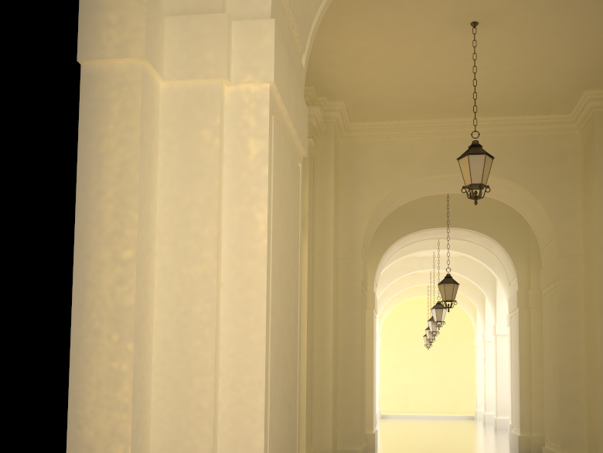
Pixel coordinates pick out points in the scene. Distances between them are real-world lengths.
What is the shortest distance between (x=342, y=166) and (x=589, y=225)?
465cm

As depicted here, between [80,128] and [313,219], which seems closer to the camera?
[80,128]

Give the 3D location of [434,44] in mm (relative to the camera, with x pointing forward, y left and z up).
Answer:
(10380, -1948, 2625)

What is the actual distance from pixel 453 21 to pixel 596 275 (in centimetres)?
486

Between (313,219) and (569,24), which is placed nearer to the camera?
(569,24)

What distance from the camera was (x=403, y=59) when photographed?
1084 cm

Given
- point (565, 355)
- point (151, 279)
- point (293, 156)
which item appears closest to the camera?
point (151, 279)

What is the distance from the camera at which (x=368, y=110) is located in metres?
12.7

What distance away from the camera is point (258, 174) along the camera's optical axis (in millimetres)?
4500

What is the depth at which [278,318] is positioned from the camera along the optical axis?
15.4ft

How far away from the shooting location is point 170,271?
4342mm

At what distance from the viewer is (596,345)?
11.1 m

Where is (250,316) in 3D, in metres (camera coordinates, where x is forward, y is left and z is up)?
(4.29, 0.32, -0.57)

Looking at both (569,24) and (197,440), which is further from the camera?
(569,24)

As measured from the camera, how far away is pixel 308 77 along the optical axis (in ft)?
37.7

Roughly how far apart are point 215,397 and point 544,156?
406 inches

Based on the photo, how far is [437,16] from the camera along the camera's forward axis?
9.65 m

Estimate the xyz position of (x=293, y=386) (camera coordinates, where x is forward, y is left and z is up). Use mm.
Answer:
(5194, 67, -1240)

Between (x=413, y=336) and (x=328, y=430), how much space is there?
1100 inches

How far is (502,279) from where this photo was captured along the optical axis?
71.8 ft

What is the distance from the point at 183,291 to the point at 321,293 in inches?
302

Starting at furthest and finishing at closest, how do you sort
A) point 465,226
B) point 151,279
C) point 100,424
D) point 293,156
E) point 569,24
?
1. point 465,226
2. point 569,24
3. point 293,156
4. point 151,279
5. point 100,424

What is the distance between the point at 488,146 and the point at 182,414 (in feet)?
33.5
